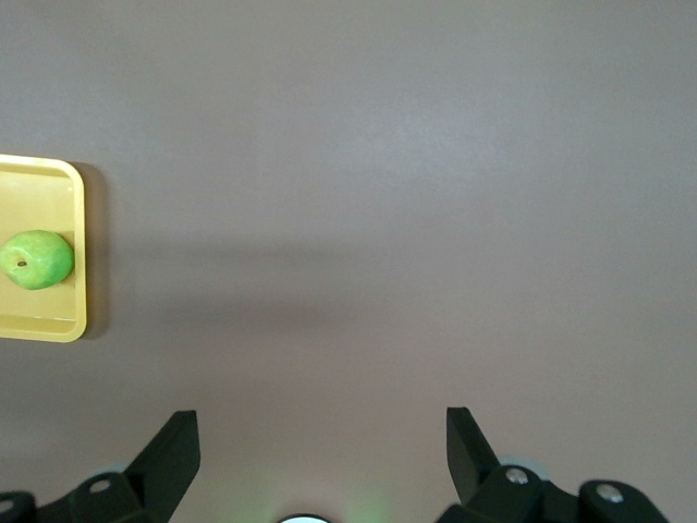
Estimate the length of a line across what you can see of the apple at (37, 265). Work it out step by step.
Physical span ≈ 8.0 cm
Opposite edges: (37, 230), (37, 289)
Span in the image = 289 − 230 = 59 px
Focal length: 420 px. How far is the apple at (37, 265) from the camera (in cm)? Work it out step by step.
Depth = focal length × physical span ÷ span in the image = 420 × 8.0 ÷ 59 = 56.9 cm
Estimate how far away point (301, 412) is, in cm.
66.5
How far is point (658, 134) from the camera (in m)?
0.578
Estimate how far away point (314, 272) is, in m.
0.622
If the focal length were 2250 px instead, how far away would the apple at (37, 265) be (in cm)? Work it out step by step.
Depth = focal length × physical span ÷ span in the image = 2250 × 8.0 ÷ 59 = 305.1 cm
